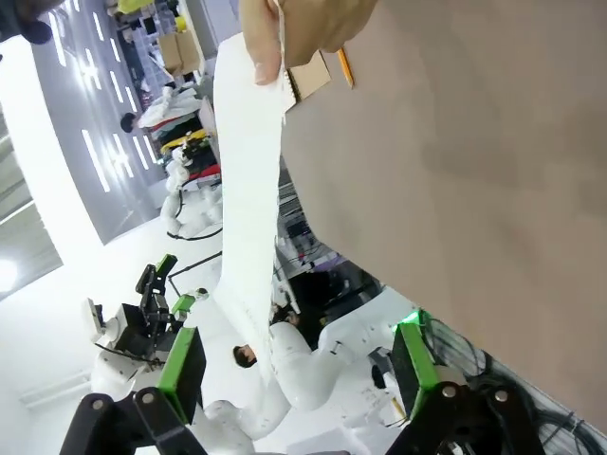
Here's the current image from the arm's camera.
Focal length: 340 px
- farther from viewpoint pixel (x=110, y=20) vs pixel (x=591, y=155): pixel (x=110, y=20)
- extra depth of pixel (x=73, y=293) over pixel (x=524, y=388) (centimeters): 289.1
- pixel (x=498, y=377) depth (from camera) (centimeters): 57.2
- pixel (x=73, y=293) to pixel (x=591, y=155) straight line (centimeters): 440.5
